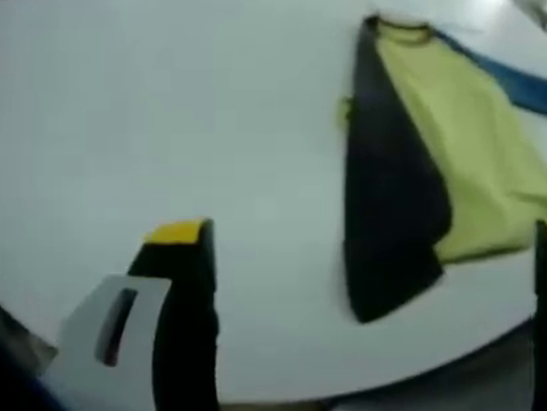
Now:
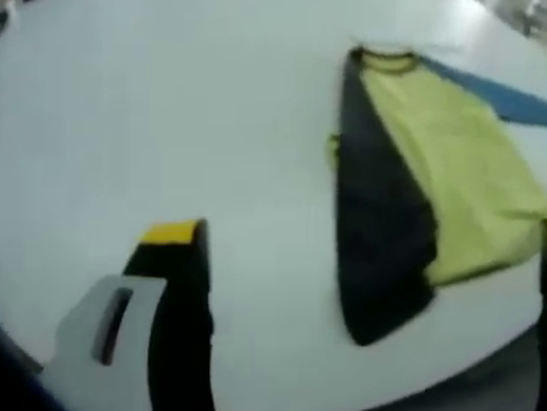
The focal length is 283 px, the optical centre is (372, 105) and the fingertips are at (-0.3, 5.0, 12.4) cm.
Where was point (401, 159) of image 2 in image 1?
[414, 128]
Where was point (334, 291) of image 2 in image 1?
[339, 266]
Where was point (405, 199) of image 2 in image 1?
[417, 169]
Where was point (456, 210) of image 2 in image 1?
[467, 185]
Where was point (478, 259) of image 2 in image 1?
[489, 238]
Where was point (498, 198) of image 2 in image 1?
[509, 179]
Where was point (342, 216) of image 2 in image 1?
[350, 185]
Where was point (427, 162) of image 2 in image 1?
[439, 134]
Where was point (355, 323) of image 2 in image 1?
[359, 299]
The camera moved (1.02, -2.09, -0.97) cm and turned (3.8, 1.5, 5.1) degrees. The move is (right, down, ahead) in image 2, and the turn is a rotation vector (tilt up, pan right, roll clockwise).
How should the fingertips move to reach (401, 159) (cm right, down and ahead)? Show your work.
In image 1: (414, 128)
Lens distortion: small
With the camera's turn undone = (414, 128) rotated by (-3.8, -1.5, -5.1) degrees = (409, 143)
Disparity in y = 143 - 159 = -16 px
Pixels from centre = 143 - 105 = 38 px
Depth = (focal length * move down - pixels from centre * move ahead) / disparity = (283 * (-2.09) - 38 * (-0.97)) / (-16) = (-591.47 - (-36.86)) / (-16) = -554.61 / (-16) = 34.7 cm
Right of the camera ≈ 3.7 cm
Down from the camera ≈ 6.8 cm
Offset = (right, down, depth) - fingertips = (3.7, 6.8, 34.7) - (-0.3, 5.0, 12.4) = (4.0, 1.8, 22.3) cm
Between the fingers? no
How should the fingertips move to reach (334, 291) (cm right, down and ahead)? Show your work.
In image 1: (339, 266)
Lens distortion: noticeable, but triangulation still works here
With the camera's turn undone = (339, 266) rotated by (-3.8, -1.5, -5.1) degrees = (346, 295)
Disparity in x = 346 - 334 = 12 px
Pixels from centre = 346 - 372 = -26 px
Depth = (focal length * move right - pixels from centre * move ahead) / disparity = (283 * 1.02 - (-26) * (-0.97)) / 12 = (288.66 - 25.22) / 12 = 263.44 / 12 = 22.0 cm
Right of the camera ≈ -3.5 cm
Down from the camera ≈ 17.3 cm
Offset = (right, down, depth) - fingertips = (-3.5, 17.3, 22.0) - (-0.3, 5.0, 12.4) = (-3.2, 12.3, 9.6) cm
Between the fingers? no
